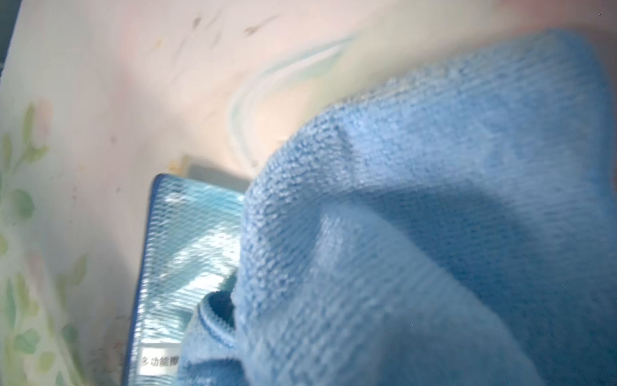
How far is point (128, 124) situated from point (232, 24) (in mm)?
98

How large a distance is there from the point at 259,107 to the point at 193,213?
0.062m

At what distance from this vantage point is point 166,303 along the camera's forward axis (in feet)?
0.397

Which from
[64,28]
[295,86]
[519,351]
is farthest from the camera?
[64,28]

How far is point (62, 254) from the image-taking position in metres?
0.187

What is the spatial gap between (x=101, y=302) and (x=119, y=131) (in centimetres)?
11.7

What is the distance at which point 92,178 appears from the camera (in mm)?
173

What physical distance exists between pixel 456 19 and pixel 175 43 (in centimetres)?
14.9

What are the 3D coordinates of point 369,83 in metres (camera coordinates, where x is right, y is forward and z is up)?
(0.025, 0.092, 0.041)

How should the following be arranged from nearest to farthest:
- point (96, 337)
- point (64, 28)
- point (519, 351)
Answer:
point (519, 351) < point (96, 337) < point (64, 28)

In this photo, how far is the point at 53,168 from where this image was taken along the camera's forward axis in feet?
0.647

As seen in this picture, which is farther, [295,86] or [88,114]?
[88,114]

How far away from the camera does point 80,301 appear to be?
6.90 inches

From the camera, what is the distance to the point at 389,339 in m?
0.076

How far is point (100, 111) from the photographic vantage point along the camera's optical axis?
17.2 centimetres

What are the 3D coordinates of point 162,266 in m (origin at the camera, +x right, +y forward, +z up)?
(-0.079, 0.122, -0.037)

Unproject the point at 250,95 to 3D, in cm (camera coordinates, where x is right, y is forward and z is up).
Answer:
(-3.0, 11.8, 4.6)

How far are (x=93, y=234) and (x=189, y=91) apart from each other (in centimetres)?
13.0

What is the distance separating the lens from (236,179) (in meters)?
0.117

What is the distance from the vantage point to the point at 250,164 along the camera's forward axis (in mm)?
115

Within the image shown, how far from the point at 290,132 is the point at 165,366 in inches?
5.38

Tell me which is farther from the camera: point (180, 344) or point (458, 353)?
point (180, 344)

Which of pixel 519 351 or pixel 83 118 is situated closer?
pixel 519 351
